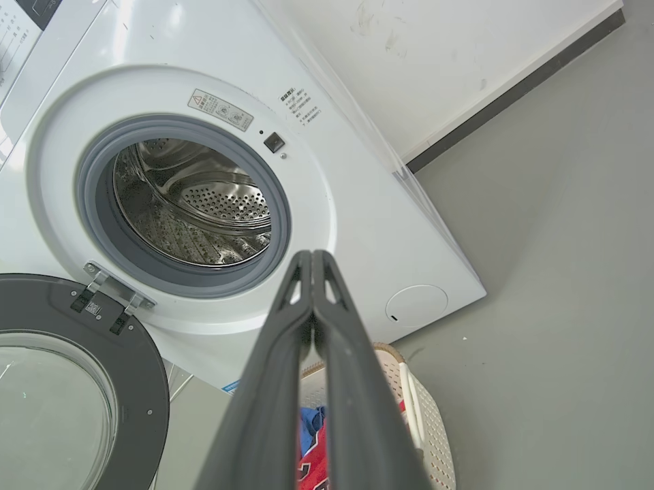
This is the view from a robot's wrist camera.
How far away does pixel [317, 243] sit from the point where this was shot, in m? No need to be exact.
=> Somewhere near 0.56 metres.
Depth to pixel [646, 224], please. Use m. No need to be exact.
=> 0.55 metres from the camera.
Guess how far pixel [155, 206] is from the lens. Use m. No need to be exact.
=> Somewhere near 0.87 metres.
